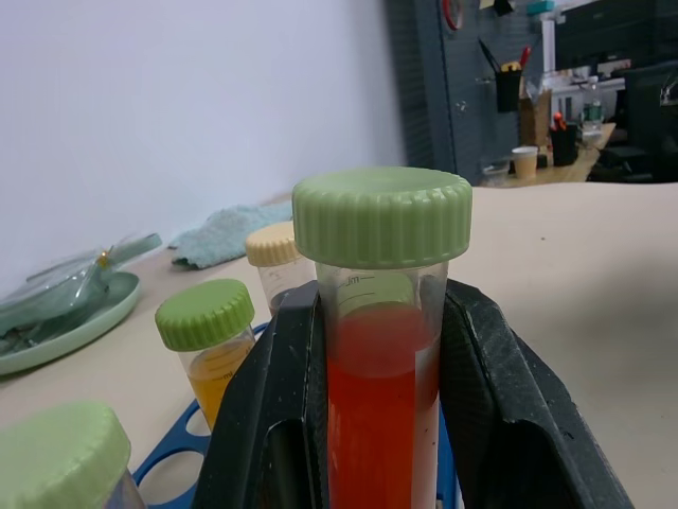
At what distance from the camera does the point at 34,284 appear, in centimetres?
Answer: 48.1 centimetres, roughly.
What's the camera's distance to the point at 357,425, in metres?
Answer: Estimated at 0.085 metres.
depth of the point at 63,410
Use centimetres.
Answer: Maybe 10.5 centimetres.
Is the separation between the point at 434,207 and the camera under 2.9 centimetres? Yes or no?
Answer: no
